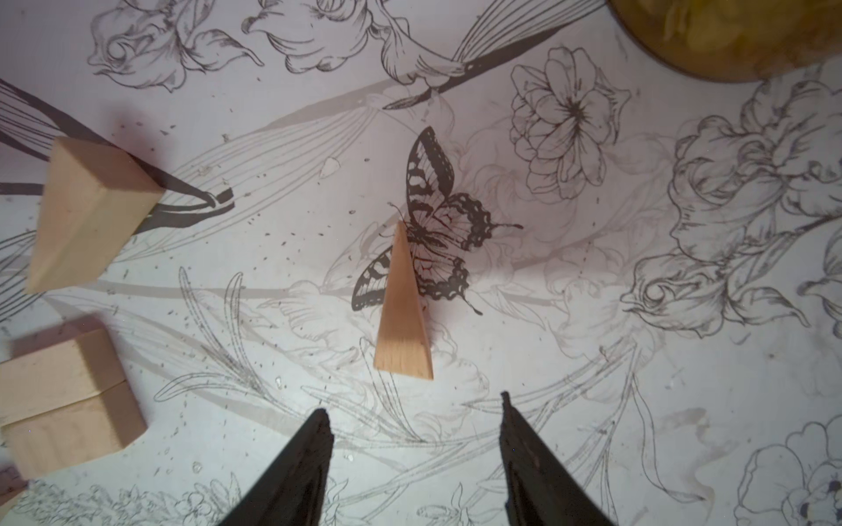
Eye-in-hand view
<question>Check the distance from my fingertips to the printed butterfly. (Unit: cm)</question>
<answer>8.6</answer>
